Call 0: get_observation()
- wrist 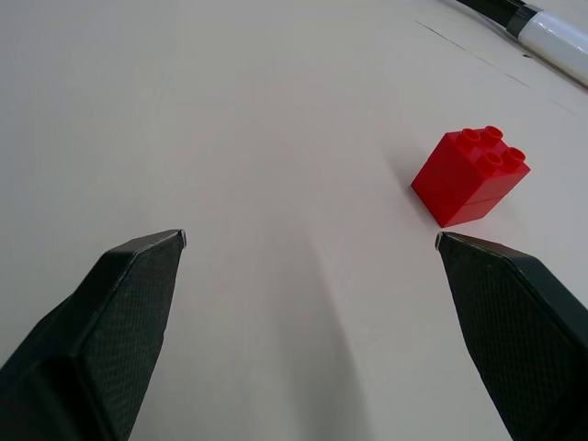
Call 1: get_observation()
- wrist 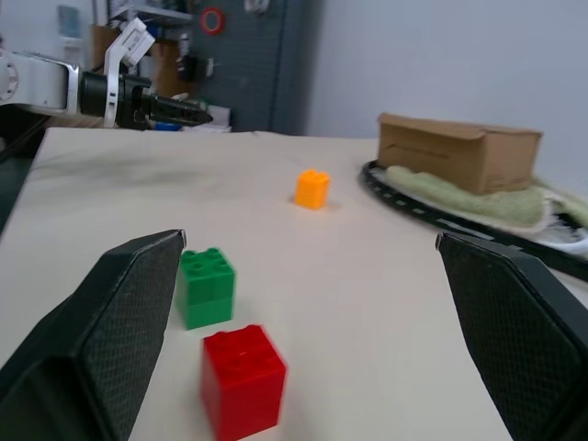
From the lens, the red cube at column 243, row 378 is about 152 millimeters away.
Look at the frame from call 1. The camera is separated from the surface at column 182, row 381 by 188 millimeters.
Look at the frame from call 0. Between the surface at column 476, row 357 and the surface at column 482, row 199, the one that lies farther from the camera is the surface at column 482, row 199.
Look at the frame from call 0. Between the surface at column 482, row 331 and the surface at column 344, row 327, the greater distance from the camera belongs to the surface at column 344, row 327.
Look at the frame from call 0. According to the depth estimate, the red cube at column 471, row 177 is 166 millimeters from the camera.
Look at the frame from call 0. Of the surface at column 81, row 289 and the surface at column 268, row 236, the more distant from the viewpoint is the surface at column 268, row 236.
